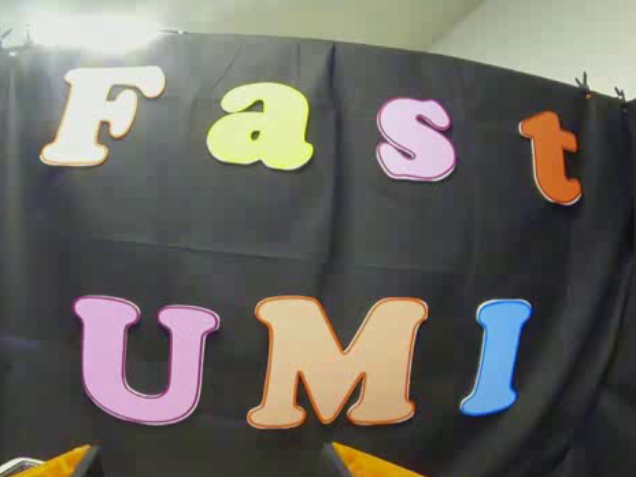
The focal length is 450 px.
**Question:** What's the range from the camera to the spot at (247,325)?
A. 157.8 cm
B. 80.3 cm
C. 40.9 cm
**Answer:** B

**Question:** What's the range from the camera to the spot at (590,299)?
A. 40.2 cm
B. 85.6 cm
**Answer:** B

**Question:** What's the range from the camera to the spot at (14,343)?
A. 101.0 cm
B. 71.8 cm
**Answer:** B

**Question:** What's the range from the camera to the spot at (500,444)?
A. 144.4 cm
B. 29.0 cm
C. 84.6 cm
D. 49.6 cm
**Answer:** C

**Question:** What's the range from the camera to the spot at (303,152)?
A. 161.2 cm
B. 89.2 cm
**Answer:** B

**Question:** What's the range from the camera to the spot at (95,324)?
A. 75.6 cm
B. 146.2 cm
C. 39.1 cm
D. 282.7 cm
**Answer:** A

